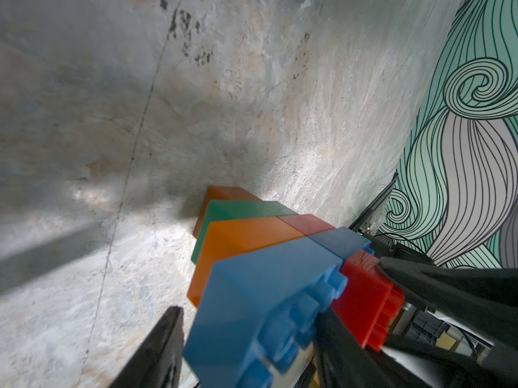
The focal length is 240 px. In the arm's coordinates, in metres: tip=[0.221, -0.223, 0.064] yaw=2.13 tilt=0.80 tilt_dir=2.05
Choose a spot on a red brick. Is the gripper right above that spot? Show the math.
Red brick: at (367, 304)
Going straight down, the gripper lands at: (169, 237)
Gap right in the picture: about 0.039 m
Gap up in the picture: about -0.001 m
Picture right, in the arm's axes = (cos(yaw), sin(yaw)) = (cos(2.13), sin(2.13)) = (-0.531, 0.848)
Picture up, in the arm's axes = (-sin(yaw), cos(yaw)) = (-0.848, -0.531)
Move = gap right * picture right + gap up * picture up = 0.039 * (-0.531, 0.848) + (-0.001) * (-0.848, -0.531) = (-0.020, 0.034) m
Target = tip + move = (0.221, -0.223) + (-0.020, 0.034) = (0.201, -0.189) m
Length of the move = sqrt((-0.020)^2 + 0.034^2) = 0.039 m
Lined up (within 0.02 m)? 0.039 >= 0.02, so no
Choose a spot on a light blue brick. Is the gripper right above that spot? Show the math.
Light blue brick: at (260, 294)
Going straight down, the gripper lands at: (169, 237)
Gap right in the picture: about -0.007 m, after correcting for the viewing angle (in raw pixels, the point is right of the landing spot)
Gap up in the picture: about 0.032 m, after correcting for the viewing angle (in raw pixels, the point is below the landing spot)
Picture right, in the arm's axes = (cos(yaw), sin(yaw)) = (cos(2.13), sin(2.13)) = (-0.531, 0.848)
Picture up, in the arm's axes = (-sin(yaw), cos(yaw)) = (-0.848, -0.531)
Move = gap right * picture right + gap up * picture up = -0.007 * (-0.531, 0.848) + 0.032 * (-0.848, -0.531) = (-0.023, -0.023) m
Target = tip + move = (0.221, -0.223) + (-0.023, -0.023) = (0.198, -0.246) m
Length of the move = sqrt((-0.023)^2 + (-0.023)^2) = 0.033 m
Lined up (within 0.02 m)? 0.033 >= 0.02, so no
